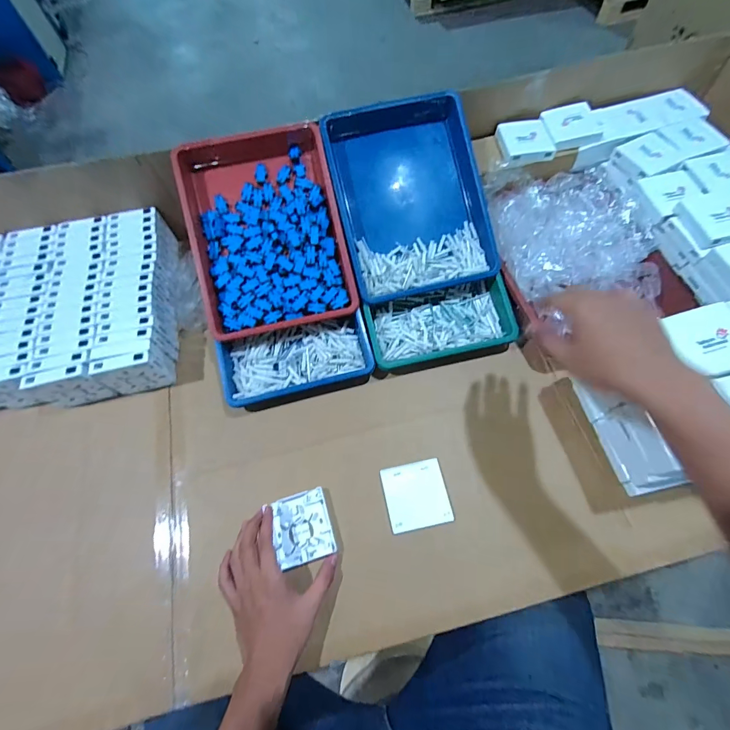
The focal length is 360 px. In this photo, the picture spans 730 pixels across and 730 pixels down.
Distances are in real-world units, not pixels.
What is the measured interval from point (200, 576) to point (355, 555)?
21.7 cm

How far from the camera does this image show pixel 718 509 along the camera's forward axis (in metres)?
0.292

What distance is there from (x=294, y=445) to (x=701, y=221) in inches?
27.93

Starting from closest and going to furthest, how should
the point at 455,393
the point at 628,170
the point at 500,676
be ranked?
the point at 500,676, the point at 455,393, the point at 628,170

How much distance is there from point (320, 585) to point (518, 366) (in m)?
0.437

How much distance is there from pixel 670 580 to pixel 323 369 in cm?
119.3

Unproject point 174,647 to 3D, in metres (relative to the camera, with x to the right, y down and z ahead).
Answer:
(-0.240, 0.355, 0.455)

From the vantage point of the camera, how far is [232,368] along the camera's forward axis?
0.582 metres

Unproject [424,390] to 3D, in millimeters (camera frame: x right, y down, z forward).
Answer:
(98, 42, 589)

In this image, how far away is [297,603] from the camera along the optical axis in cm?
43.3

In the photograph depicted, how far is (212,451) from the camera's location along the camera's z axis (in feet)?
1.865

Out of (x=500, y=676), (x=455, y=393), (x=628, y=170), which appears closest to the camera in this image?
(x=500, y=676)

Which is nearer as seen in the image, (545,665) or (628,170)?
(545,665)

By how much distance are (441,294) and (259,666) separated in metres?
0.565

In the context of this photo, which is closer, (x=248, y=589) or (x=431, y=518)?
(x=248, y=589)

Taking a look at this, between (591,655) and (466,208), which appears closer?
(591,655)

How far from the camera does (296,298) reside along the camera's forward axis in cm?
58.6

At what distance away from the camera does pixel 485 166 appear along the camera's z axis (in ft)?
2.114

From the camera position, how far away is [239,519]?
1.768 feet

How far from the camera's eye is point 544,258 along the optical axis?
0.593 metres

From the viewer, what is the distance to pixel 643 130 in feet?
2.139

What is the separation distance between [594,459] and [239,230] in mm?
651

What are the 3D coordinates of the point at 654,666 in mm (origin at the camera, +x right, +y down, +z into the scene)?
(816, 849, 1016)
